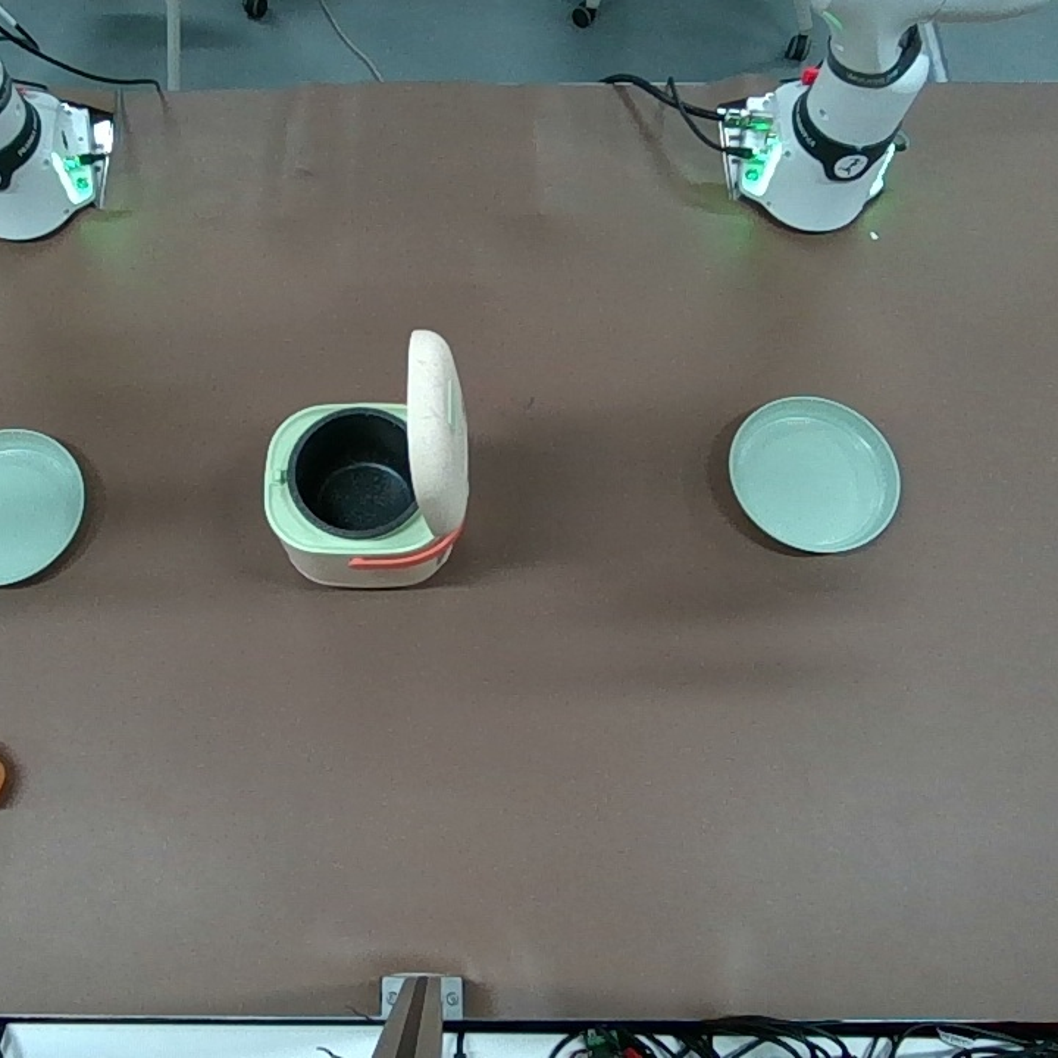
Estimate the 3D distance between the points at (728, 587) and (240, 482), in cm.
58.4
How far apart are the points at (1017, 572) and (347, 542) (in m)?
0.778
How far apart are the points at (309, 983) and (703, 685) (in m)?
0.520
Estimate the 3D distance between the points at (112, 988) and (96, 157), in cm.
105.3
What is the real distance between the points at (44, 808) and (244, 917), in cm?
24.6
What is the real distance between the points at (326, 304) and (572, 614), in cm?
50.7
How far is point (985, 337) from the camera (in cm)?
122.0
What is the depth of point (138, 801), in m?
1.040
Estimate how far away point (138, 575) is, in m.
1.132
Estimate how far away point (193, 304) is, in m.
1.255
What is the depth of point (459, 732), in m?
1.059
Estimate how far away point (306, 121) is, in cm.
134.4
